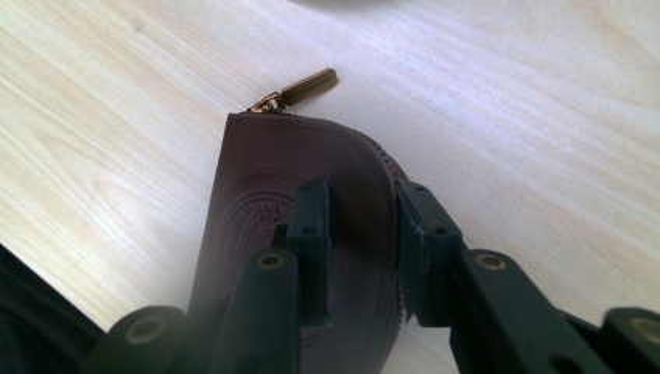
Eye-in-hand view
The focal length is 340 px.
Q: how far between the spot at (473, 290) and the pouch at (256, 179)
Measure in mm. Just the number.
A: 73
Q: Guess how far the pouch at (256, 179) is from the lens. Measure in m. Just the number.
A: 0.110
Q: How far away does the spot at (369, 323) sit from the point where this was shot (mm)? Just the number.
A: 96
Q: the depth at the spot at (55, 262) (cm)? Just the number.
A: 18.8
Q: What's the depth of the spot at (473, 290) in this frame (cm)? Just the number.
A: 6.3
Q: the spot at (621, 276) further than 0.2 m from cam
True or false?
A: false
